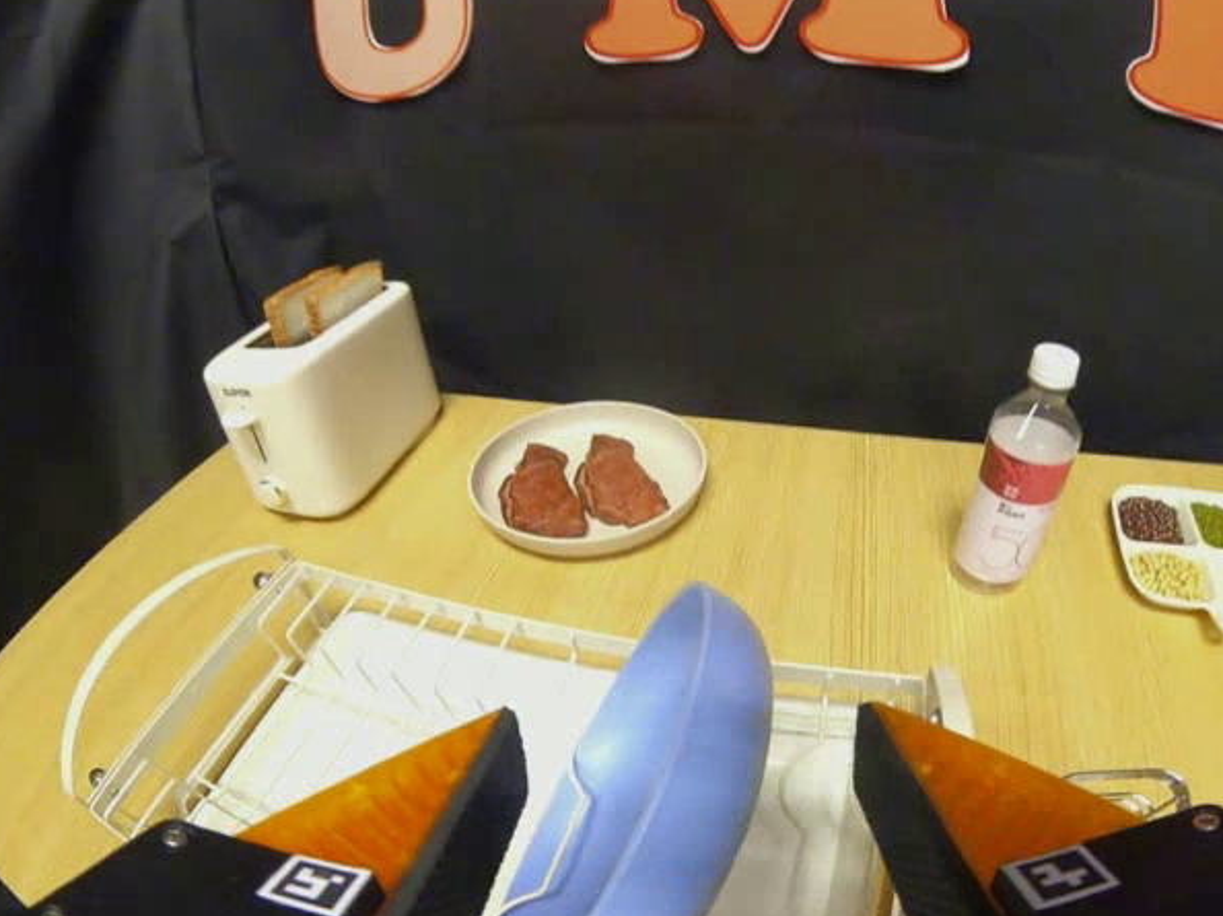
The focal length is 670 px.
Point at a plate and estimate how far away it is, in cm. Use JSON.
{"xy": [651, 429], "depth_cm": 62.9}
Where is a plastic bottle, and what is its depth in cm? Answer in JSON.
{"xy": [1036, 433], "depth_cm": 36.9}
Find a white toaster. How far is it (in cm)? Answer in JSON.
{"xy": [330, 402], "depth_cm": 48.7}
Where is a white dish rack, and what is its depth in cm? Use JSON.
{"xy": [348, 665], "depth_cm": 37.9}
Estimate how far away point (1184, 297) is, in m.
0.522
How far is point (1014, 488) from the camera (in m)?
0.383
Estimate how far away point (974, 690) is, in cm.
36.6
